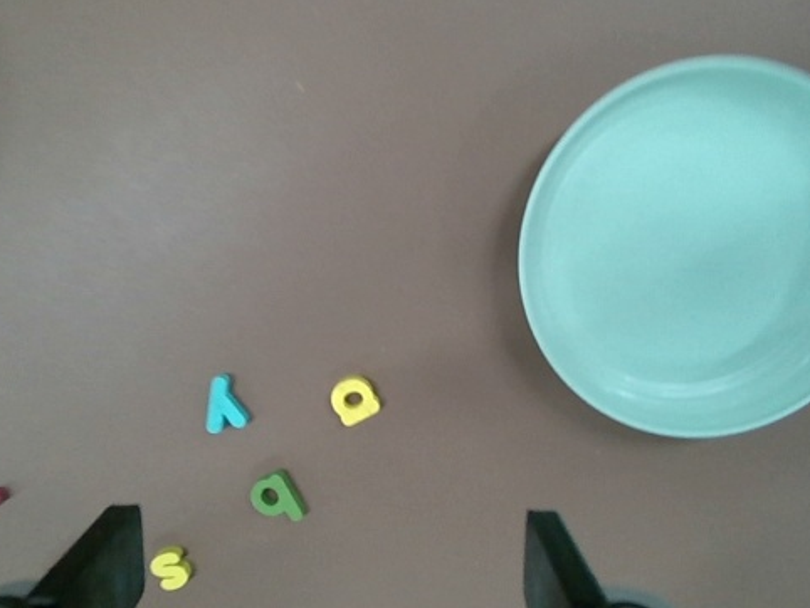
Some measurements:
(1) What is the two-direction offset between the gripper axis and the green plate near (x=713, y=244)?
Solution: Right by 19.6 cm, up by 6.1 cm.
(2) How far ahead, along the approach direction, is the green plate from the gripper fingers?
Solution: 20.0 cm.
